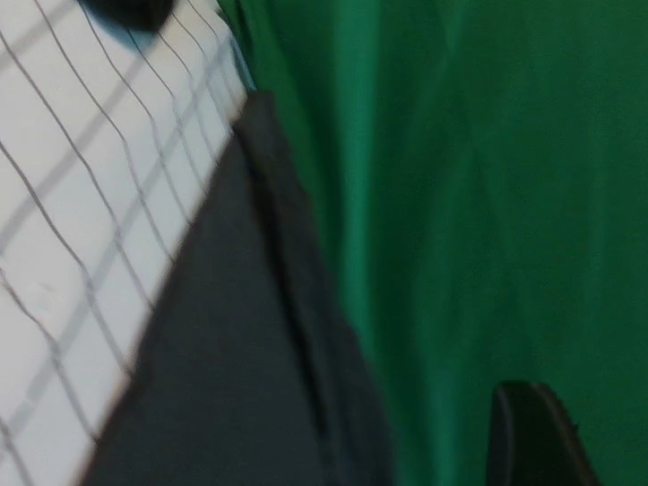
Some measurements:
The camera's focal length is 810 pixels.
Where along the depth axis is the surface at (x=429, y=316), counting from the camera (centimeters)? about 75.3 centimeters
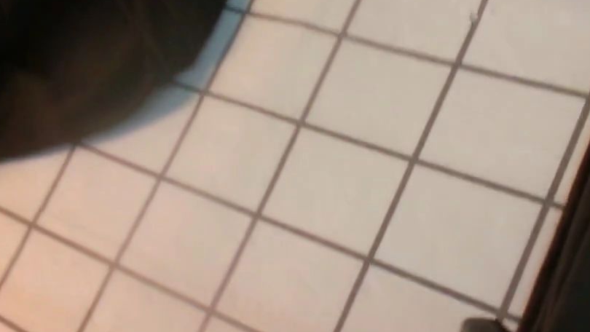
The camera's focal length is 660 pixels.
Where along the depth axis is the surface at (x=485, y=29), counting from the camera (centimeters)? about 23.9 centimeters
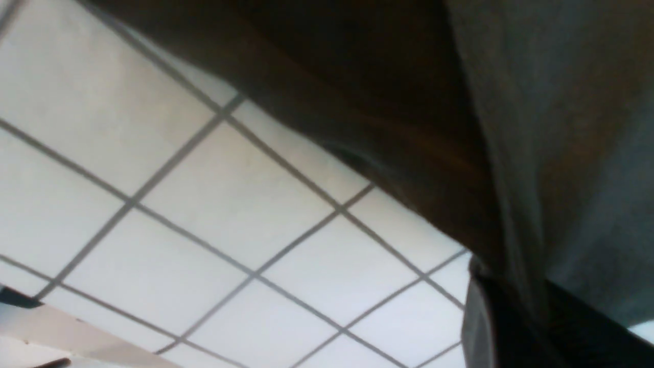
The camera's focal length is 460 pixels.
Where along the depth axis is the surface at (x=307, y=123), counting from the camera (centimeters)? about 12.9 centimeters
